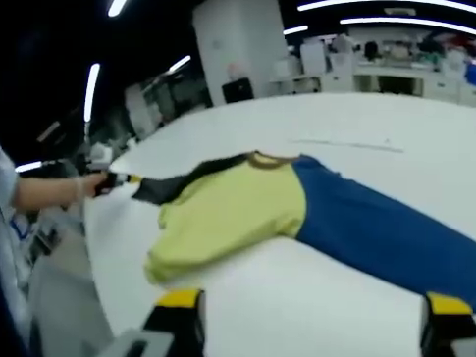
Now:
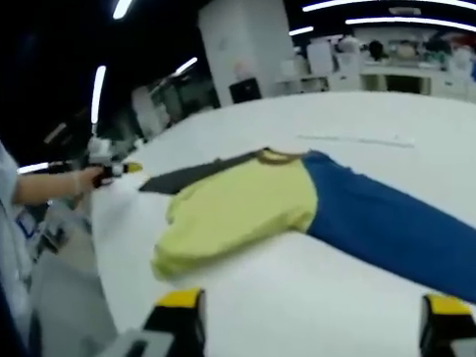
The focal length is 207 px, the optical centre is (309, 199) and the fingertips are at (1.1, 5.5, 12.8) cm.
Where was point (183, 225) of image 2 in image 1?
[175, 230]
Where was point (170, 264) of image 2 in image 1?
[163, 269]
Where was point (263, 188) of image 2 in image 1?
[253, 193]
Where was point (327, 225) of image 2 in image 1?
[315, 230]
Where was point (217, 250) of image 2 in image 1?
[209, 256]
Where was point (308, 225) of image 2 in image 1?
[297, 231]
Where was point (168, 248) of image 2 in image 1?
[161, 253]
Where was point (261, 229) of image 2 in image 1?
[251, 235]
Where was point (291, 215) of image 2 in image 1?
[280, 221]
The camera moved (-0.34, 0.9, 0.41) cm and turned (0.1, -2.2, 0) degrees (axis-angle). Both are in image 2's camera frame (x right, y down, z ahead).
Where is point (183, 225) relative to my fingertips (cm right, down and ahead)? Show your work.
Same point in image 1: (175, 230)
Lens distortion: too large to triangulate
Depth by eye ≈ 25.4 cm
Right of the camera ≈ -18.0 cm
Down from the camera ≈ 3.6 cm
Offset = (right, down, depth) - fingertips = (-18.0, 3.6, 25.4) - (1.1, 5.5, 12.8) = (-19.1, -1.9, 12.6) cm
Between the fingers? no
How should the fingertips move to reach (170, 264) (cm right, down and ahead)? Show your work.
Same point in image 1: (163, 269)
Lens distortion: too large to triangulate
Depth by eye ≈ 21.9 cm
Right of the camera ≈ -18.4 cm
Down from the camera ≈ 8.6 cm
Offset = (right, down, depth) - fingertips = (-18.4, 8.6, 21.9) - (1.1, 5.5, 12.8) = (-19.5, 3.1, 9.1) cm
Between the fingers? no
